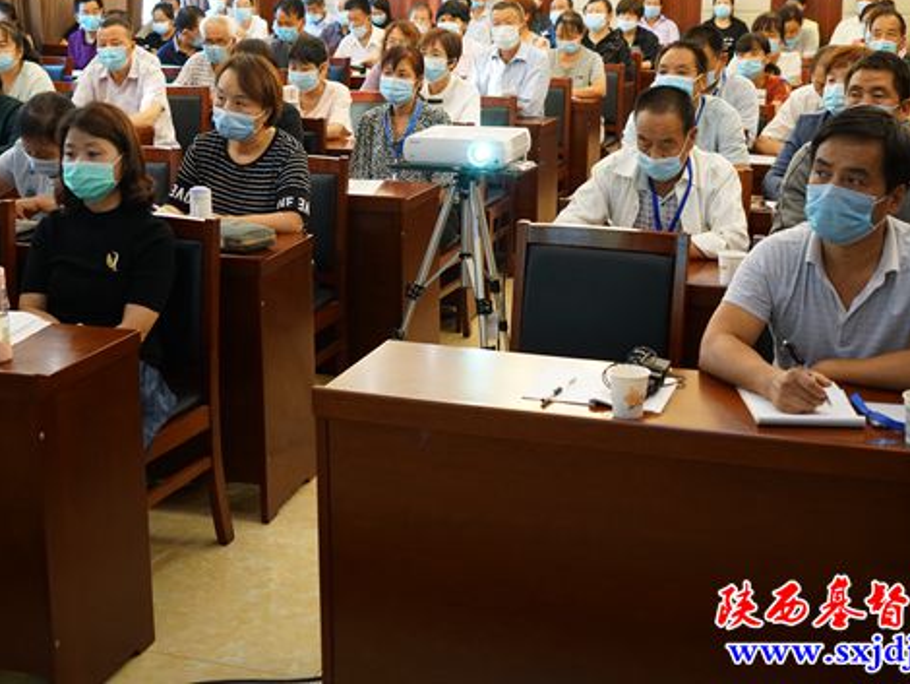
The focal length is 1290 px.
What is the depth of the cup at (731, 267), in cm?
326.2
